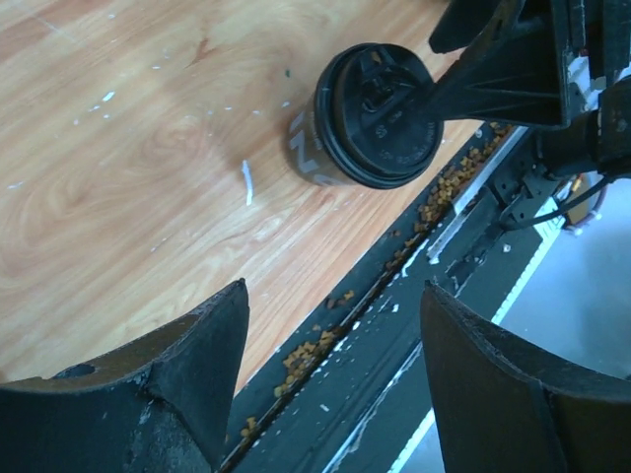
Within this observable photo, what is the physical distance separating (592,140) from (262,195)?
1.079 feet

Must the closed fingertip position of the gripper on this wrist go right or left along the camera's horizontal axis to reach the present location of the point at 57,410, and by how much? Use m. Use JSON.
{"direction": "left", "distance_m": 0.034}

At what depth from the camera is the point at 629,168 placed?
14.49 inches

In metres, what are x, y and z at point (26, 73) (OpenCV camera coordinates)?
(-0.176, -0.100, 0.268)

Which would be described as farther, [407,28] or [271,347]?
[407,28]

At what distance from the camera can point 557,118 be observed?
0.212 m

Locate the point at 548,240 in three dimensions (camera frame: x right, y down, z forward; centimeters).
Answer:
(26.8, 0.5, 47.3)

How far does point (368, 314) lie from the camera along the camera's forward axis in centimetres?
36.9

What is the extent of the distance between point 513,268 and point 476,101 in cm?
27.2

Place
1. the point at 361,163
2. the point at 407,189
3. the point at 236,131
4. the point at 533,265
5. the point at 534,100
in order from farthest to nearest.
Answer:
the point at 533,265, the point at 407,189, the point at 236,131, the point at 361,163, the point at 534,100

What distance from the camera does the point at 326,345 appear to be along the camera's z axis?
0.368 meters

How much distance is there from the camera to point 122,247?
0.288 meters

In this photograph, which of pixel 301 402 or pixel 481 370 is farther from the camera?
pixel 301 402

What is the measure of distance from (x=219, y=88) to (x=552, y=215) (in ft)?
1.093

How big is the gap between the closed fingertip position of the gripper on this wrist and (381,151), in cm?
12.7

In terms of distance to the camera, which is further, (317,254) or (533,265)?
(533,265)

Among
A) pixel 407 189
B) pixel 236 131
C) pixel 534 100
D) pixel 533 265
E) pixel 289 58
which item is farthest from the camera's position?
pixel 533 265

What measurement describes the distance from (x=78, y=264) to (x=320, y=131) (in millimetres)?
174

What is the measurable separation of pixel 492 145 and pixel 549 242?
13.1 cm

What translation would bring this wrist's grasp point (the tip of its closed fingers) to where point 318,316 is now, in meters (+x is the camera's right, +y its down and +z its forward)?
(-0.003, 0.050, 0.218)

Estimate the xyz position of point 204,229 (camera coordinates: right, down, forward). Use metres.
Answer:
(-0.079, -0.005, 0.311)

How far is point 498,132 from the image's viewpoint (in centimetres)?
46.9

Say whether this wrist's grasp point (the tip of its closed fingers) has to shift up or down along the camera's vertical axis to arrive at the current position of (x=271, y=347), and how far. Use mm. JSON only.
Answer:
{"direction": "down", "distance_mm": 66}

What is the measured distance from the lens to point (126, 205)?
28.9cm

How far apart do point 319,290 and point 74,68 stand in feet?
0.751

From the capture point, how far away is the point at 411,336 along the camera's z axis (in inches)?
15.19

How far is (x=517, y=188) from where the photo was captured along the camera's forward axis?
44.6 cm
